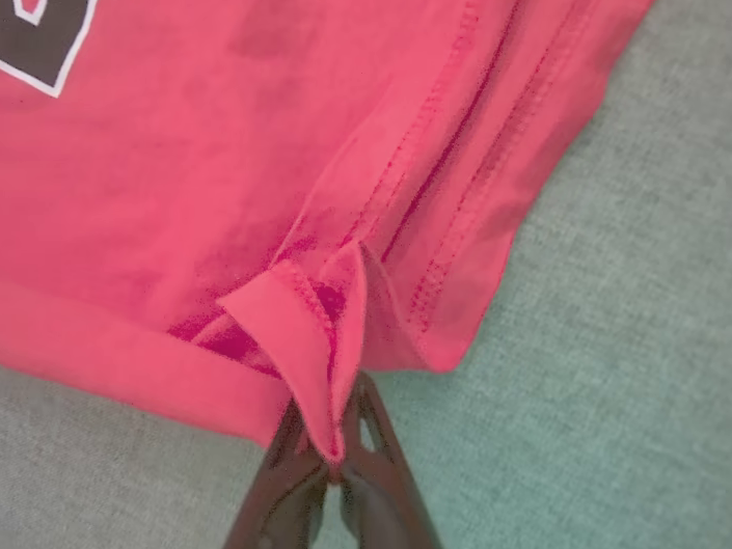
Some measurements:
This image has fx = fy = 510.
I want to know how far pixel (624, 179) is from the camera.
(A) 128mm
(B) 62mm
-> A
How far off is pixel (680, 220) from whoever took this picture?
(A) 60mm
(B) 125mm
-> B
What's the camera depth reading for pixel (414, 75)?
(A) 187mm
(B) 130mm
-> B
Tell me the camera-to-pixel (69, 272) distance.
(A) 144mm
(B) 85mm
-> A
